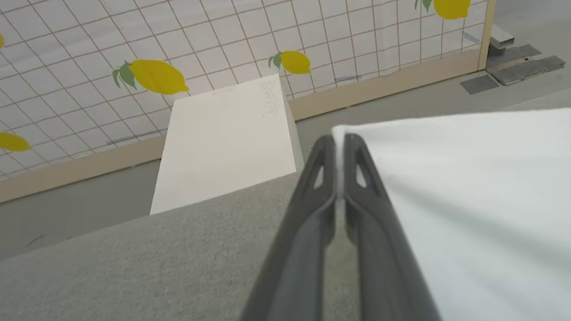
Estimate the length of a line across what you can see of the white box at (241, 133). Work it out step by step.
True span ≈ 23.1 cm
Edges: (161, 159), (293, 118)
Apparent span = √((293 − 161)² + (159 − 118)²) = 138 px
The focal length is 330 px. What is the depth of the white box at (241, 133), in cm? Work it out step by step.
Distance from the camera = focal length × true span ÷ apparent span = 330 × 23.1 ÷ 138 = 55.2 cm
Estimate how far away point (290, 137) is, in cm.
54.3
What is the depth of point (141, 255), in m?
0.182
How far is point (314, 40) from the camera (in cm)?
64.7
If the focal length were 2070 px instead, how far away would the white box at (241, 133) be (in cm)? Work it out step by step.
Distance from the camera = focal length × true span ÷ apparent span = 2070 × 23.1 ÷ 138 = 346.5 cm
